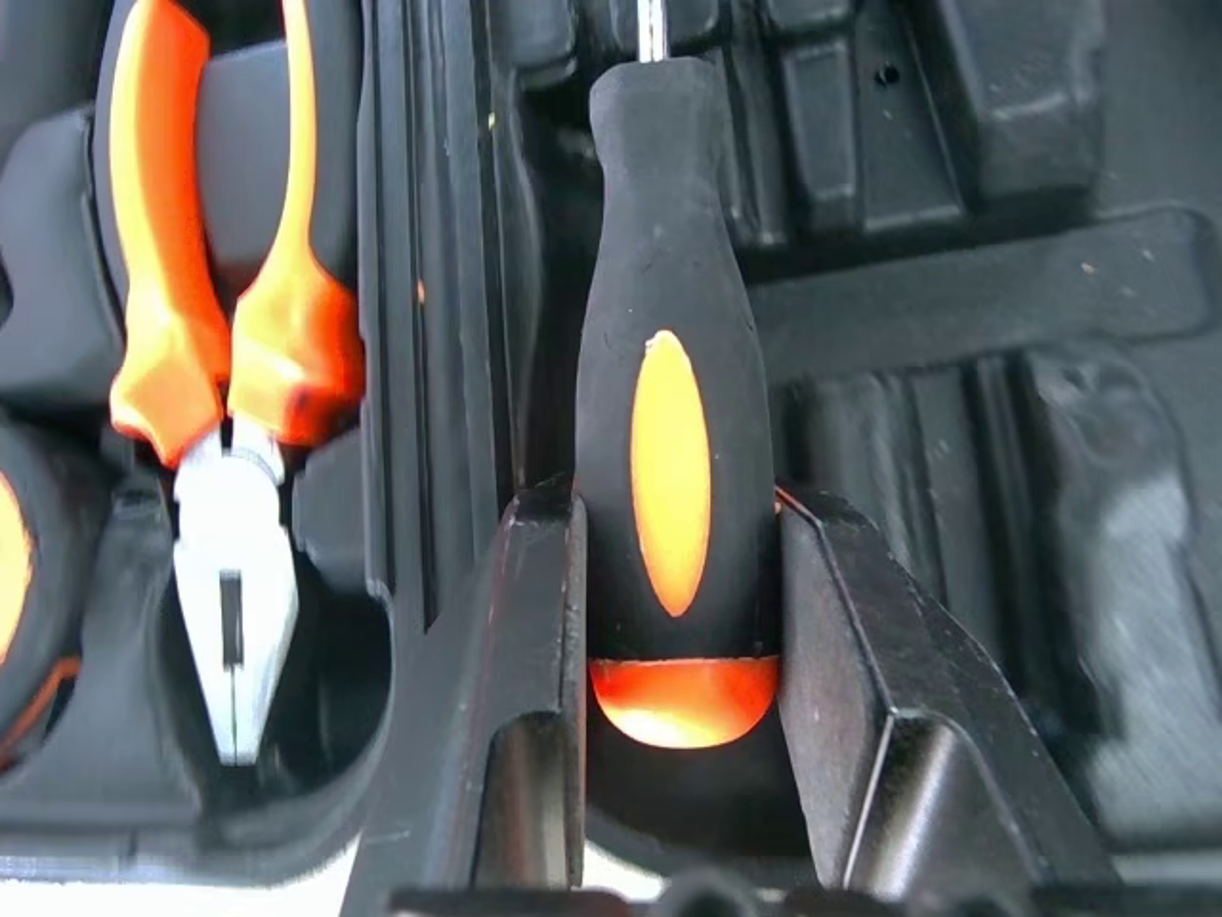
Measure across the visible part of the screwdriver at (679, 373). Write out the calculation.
Real span ≈ 2.0 cm
Edge pixels: (580, 378), (763, 370)
Apparent span = sqrt((763 - 580)^2 + (378 - 370)^2) = 183 px
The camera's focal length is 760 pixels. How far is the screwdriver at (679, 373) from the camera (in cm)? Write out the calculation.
Distance = focal length * real span / apparent span = 760 * 2.0 / 183 = 8.3 cm
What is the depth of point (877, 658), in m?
0.061
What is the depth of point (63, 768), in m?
0.116
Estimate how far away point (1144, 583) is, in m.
0.089
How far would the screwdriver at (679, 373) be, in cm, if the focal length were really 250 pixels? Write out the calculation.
Distance = focal length * real span / apparent span = 250 * 2.0 / 183 = 2.7 cm
